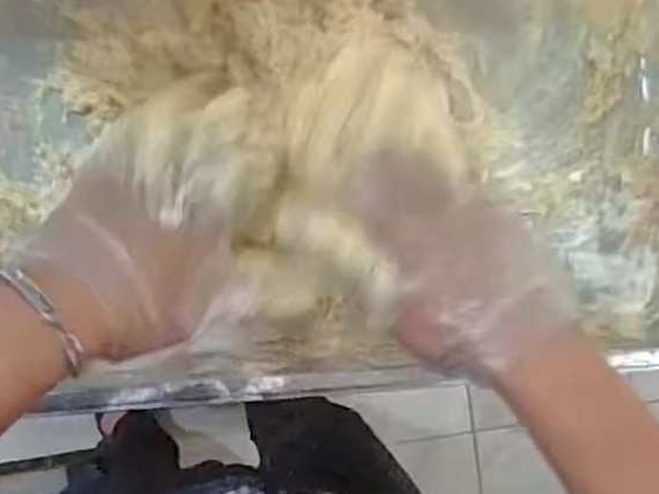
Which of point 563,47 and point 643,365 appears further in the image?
point 563,47

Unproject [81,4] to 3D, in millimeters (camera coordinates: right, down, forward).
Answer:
(-158, -153, 512)

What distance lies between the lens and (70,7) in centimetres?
51.1

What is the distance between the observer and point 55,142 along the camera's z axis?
50.8 centimetres

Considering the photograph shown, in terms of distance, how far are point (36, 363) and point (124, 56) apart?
0.247 meters

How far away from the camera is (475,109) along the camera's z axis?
559 mm

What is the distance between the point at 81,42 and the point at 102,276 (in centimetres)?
20.4

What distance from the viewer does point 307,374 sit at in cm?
47.3

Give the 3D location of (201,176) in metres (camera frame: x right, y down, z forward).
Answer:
(-0.072, -0.039, 0.451)

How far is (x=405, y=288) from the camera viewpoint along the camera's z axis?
41.6cm

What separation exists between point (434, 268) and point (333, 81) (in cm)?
12.9

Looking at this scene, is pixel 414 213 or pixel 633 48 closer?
pixel 414 213

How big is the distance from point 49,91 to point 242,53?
126 mm

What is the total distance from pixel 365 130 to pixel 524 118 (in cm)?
14.3

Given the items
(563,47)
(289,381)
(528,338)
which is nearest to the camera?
(528,338)

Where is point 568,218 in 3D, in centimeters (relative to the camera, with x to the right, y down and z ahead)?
(16.4, -1.9, 57.1)

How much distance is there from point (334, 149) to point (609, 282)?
0.235 metres

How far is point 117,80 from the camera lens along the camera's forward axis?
0.515 m

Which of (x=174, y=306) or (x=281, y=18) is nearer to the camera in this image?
(x=174, y=306)

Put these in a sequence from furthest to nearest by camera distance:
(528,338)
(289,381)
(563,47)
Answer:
(563,47)
(289,381)
(528,338)

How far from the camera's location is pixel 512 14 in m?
0.559

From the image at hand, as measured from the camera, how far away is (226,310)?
1.460 ft

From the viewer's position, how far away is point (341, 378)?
1.557 ft
